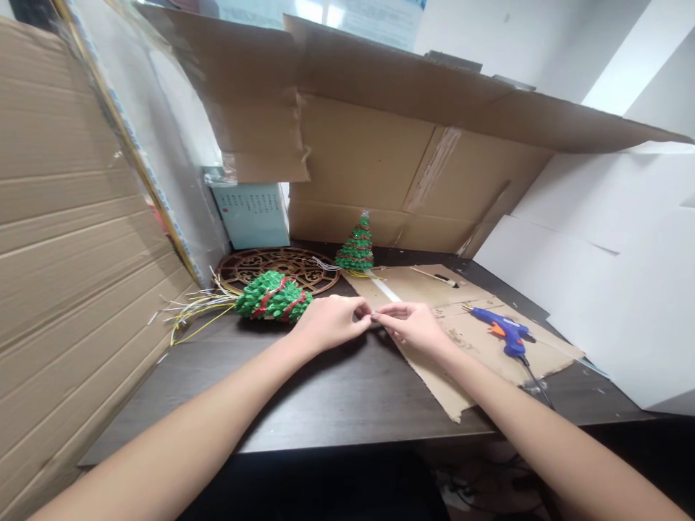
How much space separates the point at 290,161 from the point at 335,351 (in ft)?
1.651

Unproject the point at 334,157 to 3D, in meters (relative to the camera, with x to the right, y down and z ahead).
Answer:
(-0.030, -0.325, 0.555)

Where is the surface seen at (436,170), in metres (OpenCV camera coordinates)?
(0.233, -0.312, 0.592)

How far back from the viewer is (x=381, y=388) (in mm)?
299

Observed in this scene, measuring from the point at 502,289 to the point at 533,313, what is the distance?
11.3cm

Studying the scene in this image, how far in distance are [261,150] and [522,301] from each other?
2.515 feet

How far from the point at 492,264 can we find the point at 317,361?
65.3cm

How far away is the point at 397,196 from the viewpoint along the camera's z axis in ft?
2.085

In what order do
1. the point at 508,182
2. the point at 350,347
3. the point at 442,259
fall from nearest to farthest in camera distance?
the point at 350,347
the point at 508,182
the point at 442,259

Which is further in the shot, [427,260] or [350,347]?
[427,260]

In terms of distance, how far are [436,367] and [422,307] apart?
0.379 ft

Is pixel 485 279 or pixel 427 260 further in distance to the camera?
pixel 427 260

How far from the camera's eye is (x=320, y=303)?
332 mm

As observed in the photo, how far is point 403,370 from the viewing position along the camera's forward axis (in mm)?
327

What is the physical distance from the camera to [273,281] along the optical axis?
0.365 m

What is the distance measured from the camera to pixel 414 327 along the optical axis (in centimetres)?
33.3

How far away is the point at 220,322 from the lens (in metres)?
0.374

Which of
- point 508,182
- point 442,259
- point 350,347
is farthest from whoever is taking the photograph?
point 442,259

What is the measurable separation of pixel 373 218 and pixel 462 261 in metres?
0.382

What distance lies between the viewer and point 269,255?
0.602 meters

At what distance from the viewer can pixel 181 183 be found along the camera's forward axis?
15.52 inches

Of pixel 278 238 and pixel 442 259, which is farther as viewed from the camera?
pixel 442 259

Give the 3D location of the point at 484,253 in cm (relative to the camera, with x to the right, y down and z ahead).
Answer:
(46.5, -3.2, 75.0)
